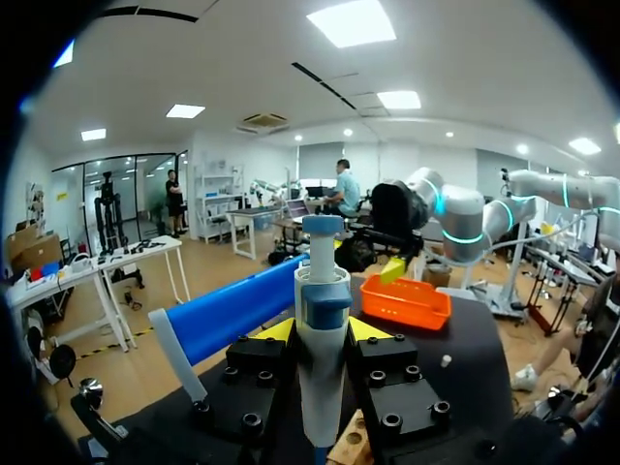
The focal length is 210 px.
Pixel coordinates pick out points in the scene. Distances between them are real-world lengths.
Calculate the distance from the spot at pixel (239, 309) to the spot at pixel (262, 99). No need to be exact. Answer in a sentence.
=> The 3D distance between the spot at pixel (239, 309) and the spot at pixel (262, 99) comes to 3.4 m.
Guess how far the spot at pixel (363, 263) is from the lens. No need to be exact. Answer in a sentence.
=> The distance from the camera to the spot at pixel (363, 263) is 1.8 m.
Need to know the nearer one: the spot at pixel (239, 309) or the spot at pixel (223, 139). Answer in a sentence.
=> Weighing the spot at pixel (239, 309) against the spot at pixel (223, 139) for camera distance, the nearer is the spot at pixel (239, 309).
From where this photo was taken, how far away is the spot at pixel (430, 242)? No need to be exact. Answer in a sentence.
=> The estimated depth of the spot at pixel (430, 242) from the camera is 1.6 m.
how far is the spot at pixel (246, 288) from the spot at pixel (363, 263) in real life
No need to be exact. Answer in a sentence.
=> As the crow flies, the spot at pixel (363, 263) to the spot at pixel (246, 288) is 1.6 m.
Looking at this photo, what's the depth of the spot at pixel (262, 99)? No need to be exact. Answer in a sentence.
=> The spot at pixel (262, 99) appears at a camera distance of 2.6 m.
